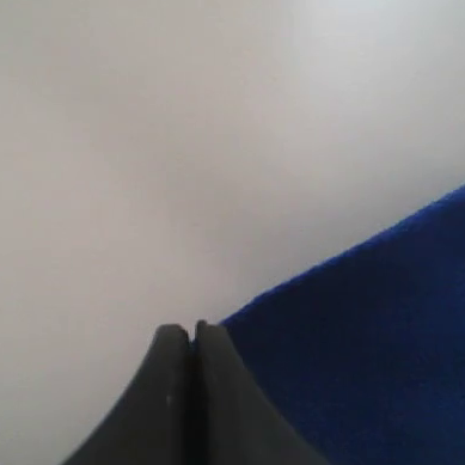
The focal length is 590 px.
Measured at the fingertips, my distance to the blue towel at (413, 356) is 7 cm.
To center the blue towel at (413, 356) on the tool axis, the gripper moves 6 cm right and 2 cm down.
